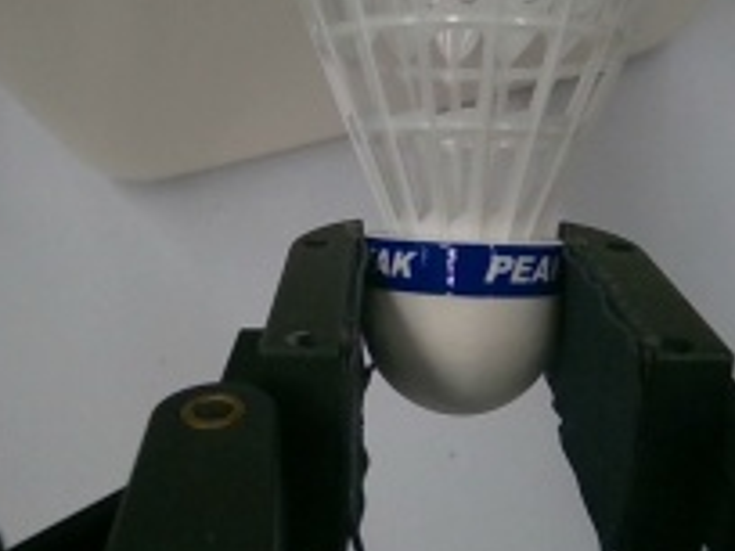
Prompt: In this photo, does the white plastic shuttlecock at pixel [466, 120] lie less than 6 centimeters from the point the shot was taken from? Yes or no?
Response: No

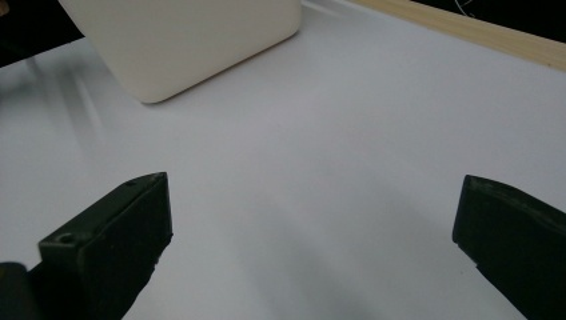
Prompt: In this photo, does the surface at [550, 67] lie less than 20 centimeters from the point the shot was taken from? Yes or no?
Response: No

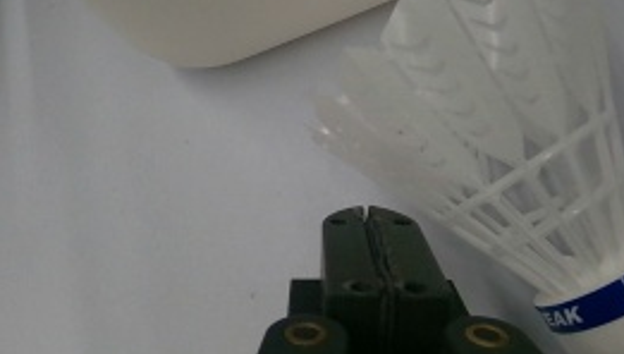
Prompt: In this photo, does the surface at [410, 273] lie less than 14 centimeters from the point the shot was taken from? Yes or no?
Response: Yes

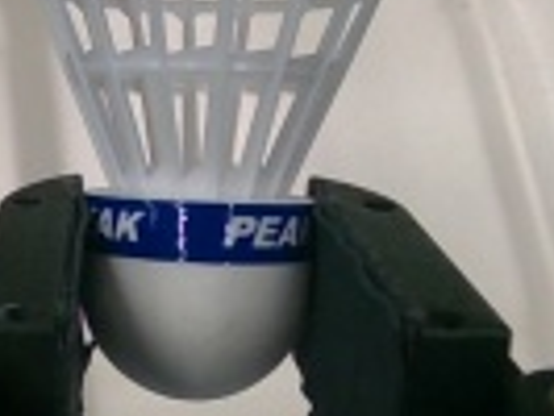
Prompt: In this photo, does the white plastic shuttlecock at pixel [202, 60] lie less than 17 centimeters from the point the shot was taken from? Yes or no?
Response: Yes

